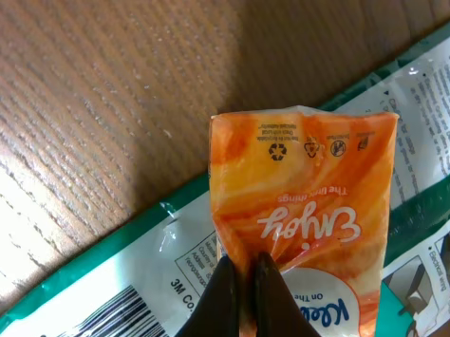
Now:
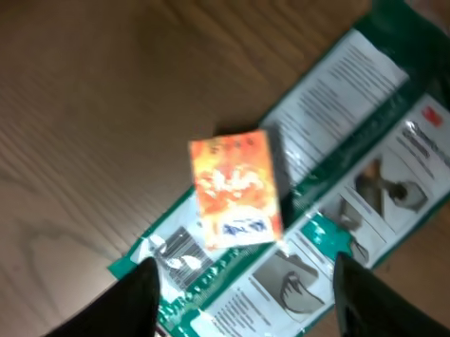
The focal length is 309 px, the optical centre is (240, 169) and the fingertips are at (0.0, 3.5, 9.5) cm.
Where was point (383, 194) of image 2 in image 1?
out of view
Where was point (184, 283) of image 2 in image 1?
out of view
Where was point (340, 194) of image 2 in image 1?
[420, 257]
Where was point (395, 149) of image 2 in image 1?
out of view
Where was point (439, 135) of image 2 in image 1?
out of view
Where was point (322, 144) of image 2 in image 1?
[423, 174]
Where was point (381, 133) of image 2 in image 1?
out of view
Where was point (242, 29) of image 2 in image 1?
out of view
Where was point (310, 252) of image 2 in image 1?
out of view
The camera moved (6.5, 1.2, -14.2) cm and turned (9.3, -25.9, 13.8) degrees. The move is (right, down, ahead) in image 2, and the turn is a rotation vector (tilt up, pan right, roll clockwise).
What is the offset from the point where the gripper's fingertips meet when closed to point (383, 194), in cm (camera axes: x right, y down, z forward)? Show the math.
In image 1: out of view, so can't triangulate
Depth: about 21.7 cm
Right of the camera = (x - centre x) * depth / focal length = (383 - 240) * 21.7 / 309 = 10.0 cm
Down from the camera = (y - centre y) * depth / focal length = (194 - 169) * 21.7 / 309 = 1.8 cm
From the fingertips = (right, down, depth) - fingertips = (10.0, 1.8, 21.7) - (0.0, 3.5, 9.5) = (10.0, -1.7, 12.2) cm
Is that point where the fingertips would close? no
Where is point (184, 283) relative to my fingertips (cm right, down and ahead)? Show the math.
In image 1: out of view, so can't triangulate
Depth: about 22.9 cm
Right of the camera = (x - centre x) * depth / focal length = (184 - 240) * 22.9 / 309 = -4.2 cm
Down from the camera = (y - centre y) * depth / focal length = (283 - 169) * 22.9 / 309 = 8.4 cm
From the fingertips = (right, down, depth) - fingertips = (-4.2, 8.4, 22.9) - (0.0, 3.5, 9.5) = (-4.2, 4.9, 13.4) cm
Is that point where the fingertips would close? no
